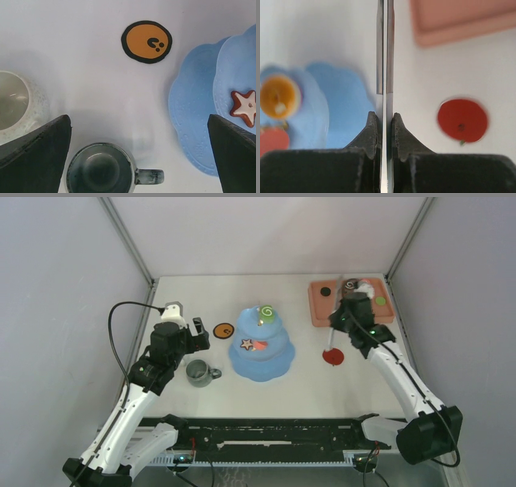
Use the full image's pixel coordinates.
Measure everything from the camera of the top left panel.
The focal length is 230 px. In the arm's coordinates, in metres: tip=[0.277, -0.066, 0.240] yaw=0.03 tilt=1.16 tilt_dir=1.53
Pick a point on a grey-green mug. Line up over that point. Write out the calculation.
Grey-green mug: at (100, 177)
Spot straight below the gripper: (116, 142)
Gap right in the image ≈ -0.023 m
Gap up in the image ≈ -0.050 m
Image right, in the arm's axes = (cos(yaw), sin(yaw)) = (cos(0.03), sin(0.03)) = (1.000, 0.030)
Image up, in the arm's axes = (-sin(yaw), cos(yaw)) = (-0.030, 1.000)
Move = gap right × image right + gap up × image up = -0.023 × (1.000, 0.030) + (-0.050) × (-0.030, 1.000) = (-0.021, -0.051) m
Goal = tip + move = (0.277, -0.066) + (-0.021, -0.051) = (0.256, -0.117) m
Distance to move = √((-0.021)² + (-0.051)²) = 0.055 m
Lined up already (within 0.02 m)? 0.055 ≥ 0.02, so no
